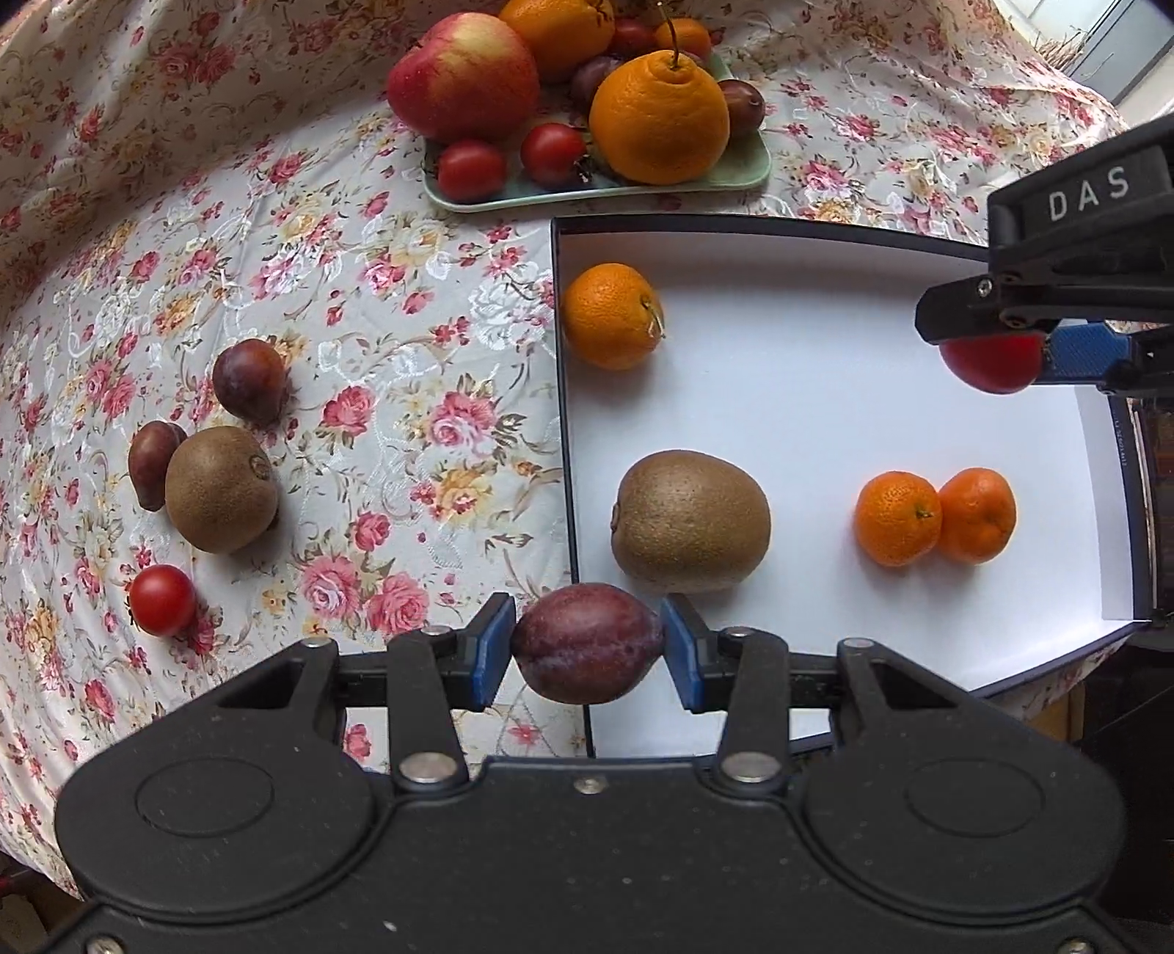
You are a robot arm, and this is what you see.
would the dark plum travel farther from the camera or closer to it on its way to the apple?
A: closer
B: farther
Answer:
B
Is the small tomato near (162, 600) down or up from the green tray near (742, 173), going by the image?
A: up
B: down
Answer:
B
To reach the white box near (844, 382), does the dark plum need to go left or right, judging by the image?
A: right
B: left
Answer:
A
